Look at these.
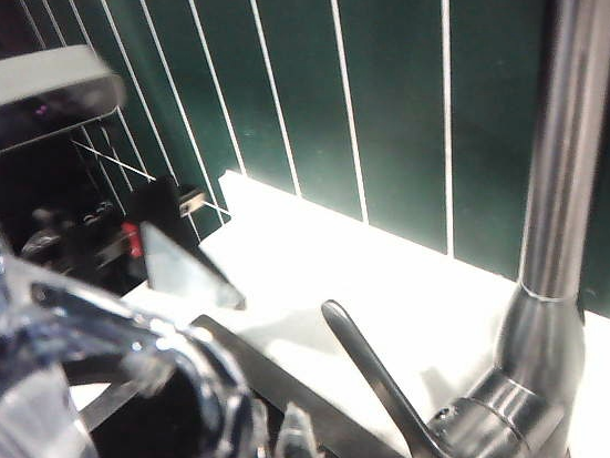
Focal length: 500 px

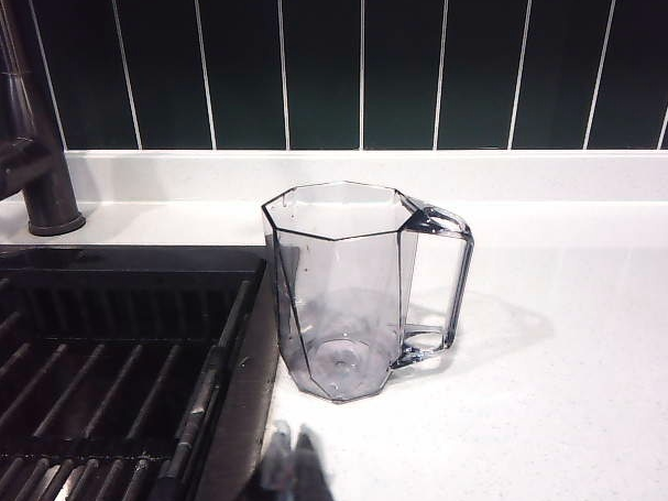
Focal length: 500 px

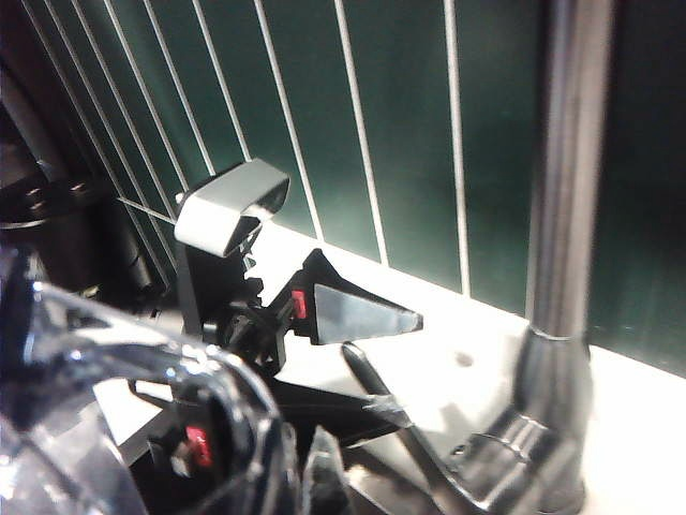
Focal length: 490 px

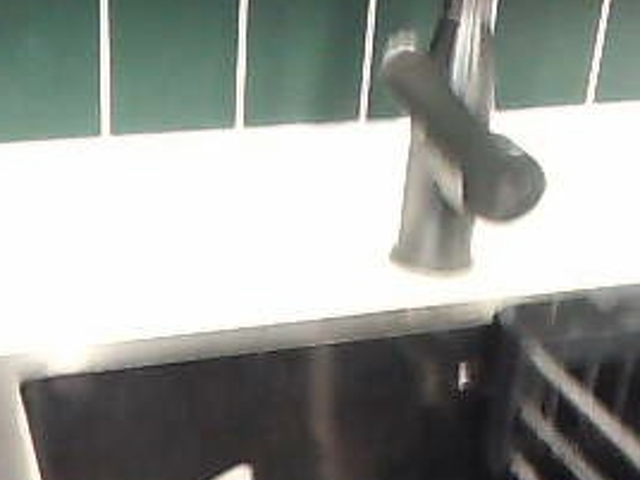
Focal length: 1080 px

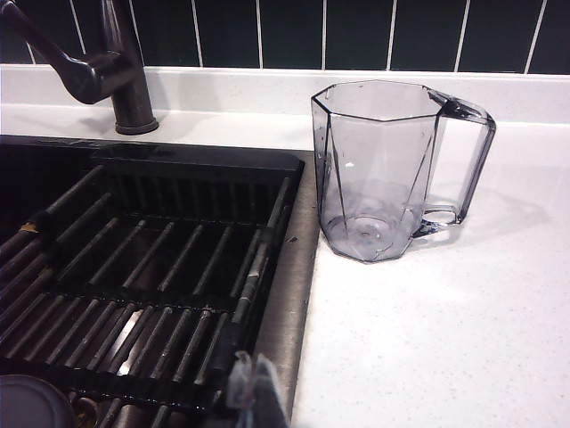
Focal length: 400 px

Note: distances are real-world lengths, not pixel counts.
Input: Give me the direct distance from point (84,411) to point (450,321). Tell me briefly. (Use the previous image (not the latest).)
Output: It's about 0.184 meters.
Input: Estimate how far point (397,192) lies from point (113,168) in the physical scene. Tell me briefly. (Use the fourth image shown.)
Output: Just about 0.170 meters.
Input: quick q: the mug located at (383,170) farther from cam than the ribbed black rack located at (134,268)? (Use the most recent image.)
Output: no
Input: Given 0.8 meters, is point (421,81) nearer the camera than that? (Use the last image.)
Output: yes
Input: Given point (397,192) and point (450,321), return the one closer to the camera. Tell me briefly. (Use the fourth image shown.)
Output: Point (450,321) is closer.
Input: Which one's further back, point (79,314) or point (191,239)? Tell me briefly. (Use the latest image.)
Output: Looks like point (191,239).
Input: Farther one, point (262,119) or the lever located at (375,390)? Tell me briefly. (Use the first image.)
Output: Point (262,119) is further away.
